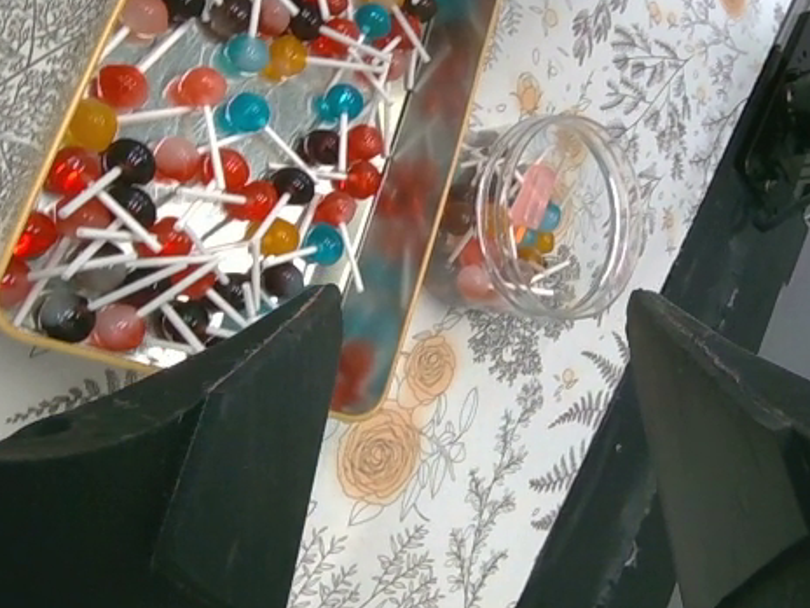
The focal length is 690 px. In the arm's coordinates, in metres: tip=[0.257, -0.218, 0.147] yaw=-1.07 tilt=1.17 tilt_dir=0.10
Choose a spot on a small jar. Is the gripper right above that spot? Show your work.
Small jar: pixel (540, 240)
Going straight down, the gripper lands at: (240, 305)
Offset right in the image: about 0.131 m
Offset up in the image: about 0.032 m
Image right, in the arm's axes = (cos(yaw), sin(yaw)) = (cos(-1.07), sin(-1.07)) = (0.480, -0.877)
Image up, in the arm's axes = (-sin(yaw), cos(yaw)) = (0.877, 0.480)
Move = offset right * image right + offset up * image up = 0.131 * (0.480, -0.877) + 0.032 * (0.877, 0.480) = (0.091, -0.100) m
Target = tip + move = (0.257, -0.218) + (0.091, -0.100) = (0.348, -0.318) m
Length of the move = sqrt(0.091^2 + (-0.100)^2) = 0.135 m
Lined up (within 0.02 m)? 0.135 >= 0.02, so no
